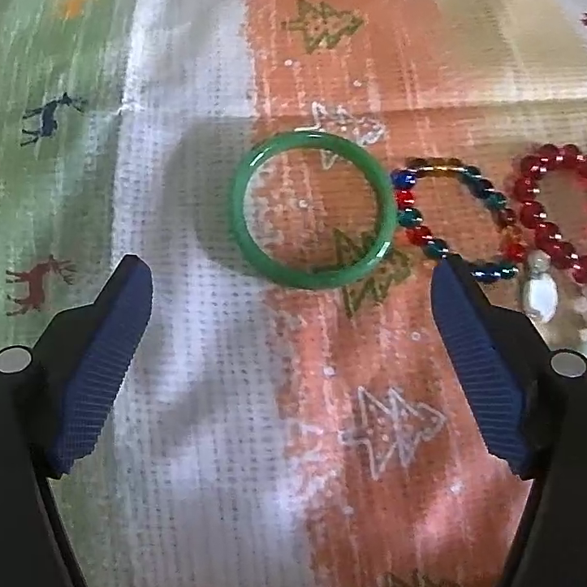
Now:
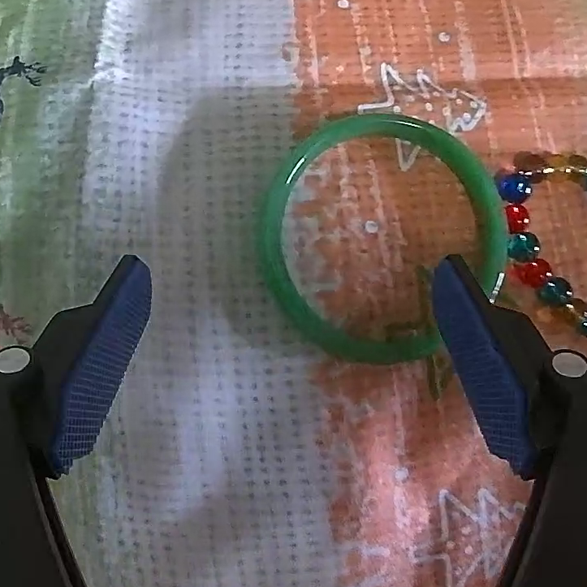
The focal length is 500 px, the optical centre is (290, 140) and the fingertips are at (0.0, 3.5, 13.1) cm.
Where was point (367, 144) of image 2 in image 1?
[301, 152]
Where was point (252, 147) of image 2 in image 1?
[226, 154]
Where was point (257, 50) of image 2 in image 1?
[230, 93]
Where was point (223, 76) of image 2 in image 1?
[207, 110]
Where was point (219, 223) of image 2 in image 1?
[203, 200]
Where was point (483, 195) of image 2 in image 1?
[382, 185]
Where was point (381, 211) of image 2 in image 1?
[310, 194]
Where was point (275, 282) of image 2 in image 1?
[240, 238]
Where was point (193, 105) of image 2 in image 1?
[187, 128]
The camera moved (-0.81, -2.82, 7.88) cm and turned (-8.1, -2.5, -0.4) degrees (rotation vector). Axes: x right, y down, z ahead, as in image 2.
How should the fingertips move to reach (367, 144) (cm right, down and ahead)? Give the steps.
Same point in image 1: (301, 152)
Lens distortion: small
With the camera's turn undone = (301, 152) rotated by (8.1, 2.5, 0.4) degrees = (323, 81)
Parallax in y = 81 - 144 = -63 px
Pixels from centre = 81 - 140 = -59 px
Depth = (focal length * move down - pixels from centre * move ahead) / parallax = (500 * (-2.82) - (-59) * 7.88) / (-63) = (-1410 - (-464.92)) / (-63) = -945.08 / (-63) = 15.0 cm
Right of the camera = (x - centre x) * depth / focal length = (367 - 290) * 15.0 / 500 = 2.3 cm
Down from the camera = (y - centre y) * depth / focal length = (144 - 140) * 15.0 / 500 = 0.1 cm
From the fingertips = (right, down, depth) - fingertips = (2.3, 0.1, 15.0) - (0.0, 3.5, 13.1) = (2.3, -3.4, 1.9) cm
Would closing now pinch that exact spot? no
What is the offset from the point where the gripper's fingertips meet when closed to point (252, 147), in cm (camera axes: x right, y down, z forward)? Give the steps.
Same point in image 1: (226, 154)
Lens distortion: small
With the camera's turn undone = (226, 154) rotated by (8.1, 2.5, 0.4) degrees = (248, 83)
Parallax in y = 83 - 147 = -64 px
Pixels from centre = 83 - 140 = -57 px
Depth = (focal length * move down - pixels from centre * move ahead) / parallax = (500 * (-2.82) - (-57) * 7.88) / (-64) = (-1410 - (-449.16)) / (-64) = -960.84 / (-64) = 15.0 cm
Right of the camera = (x - centre x) * depth / focal length = (252 - 290) * 15.0 / 500 = -1.1 cm
Down from the camera = (y - centre y) * depth / focal length = (147 - 140) * 15.0 / 500 = 0.2 cm
From the fingertips = (right, down, depth) - fingertips = (-1.1, 0.2, 15.0) - (0.0, 3.5, 13.1) = (-1.1, -3.3, 1.9) cm
Would closing now pinch that exact spot? no
